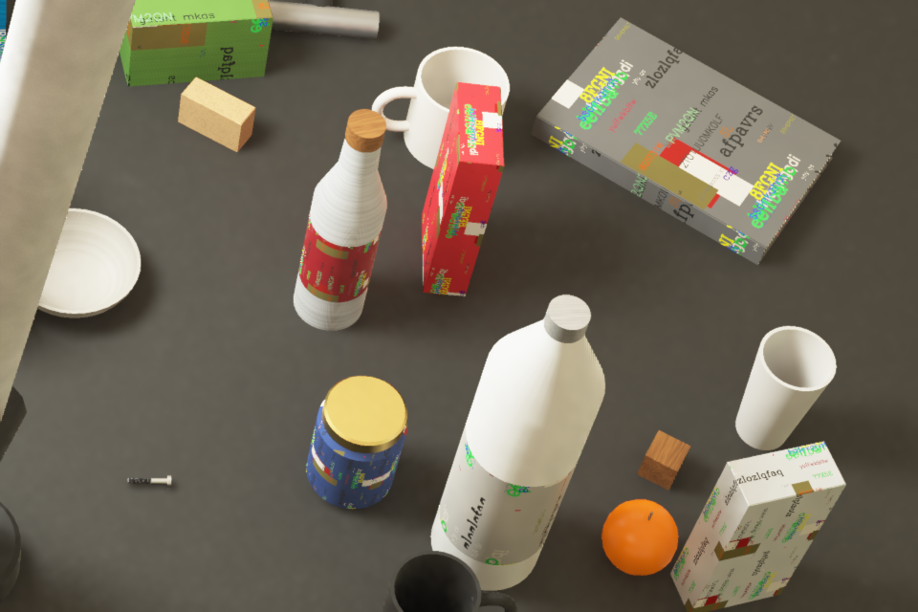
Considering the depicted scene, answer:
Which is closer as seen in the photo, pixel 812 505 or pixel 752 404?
pixel 812 505

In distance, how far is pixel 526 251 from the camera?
1.912 metres

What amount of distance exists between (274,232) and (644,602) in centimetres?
46.0

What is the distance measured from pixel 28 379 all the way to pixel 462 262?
0.376 metres

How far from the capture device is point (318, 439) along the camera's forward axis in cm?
167.0

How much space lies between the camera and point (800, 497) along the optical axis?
1601 millimetres

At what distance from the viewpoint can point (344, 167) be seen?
66.25 inches

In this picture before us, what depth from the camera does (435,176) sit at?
6.072 ft

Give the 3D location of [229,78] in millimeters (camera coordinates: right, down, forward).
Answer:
(-210, -209, 1971)

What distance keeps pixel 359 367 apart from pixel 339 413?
0.152m

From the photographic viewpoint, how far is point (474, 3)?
82.26 inches

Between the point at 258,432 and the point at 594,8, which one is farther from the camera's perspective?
the point at 594,8

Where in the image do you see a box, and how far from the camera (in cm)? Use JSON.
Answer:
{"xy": [756, 527], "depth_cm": 161.8}

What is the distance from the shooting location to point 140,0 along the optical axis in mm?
1902

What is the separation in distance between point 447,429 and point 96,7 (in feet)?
2.499

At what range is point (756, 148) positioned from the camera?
2.003 meters

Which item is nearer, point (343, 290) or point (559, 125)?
point (343, 290)

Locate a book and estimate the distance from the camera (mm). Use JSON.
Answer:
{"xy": [687, 140], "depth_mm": 1994}

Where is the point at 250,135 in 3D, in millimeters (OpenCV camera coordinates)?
(-188, -154, 1931)
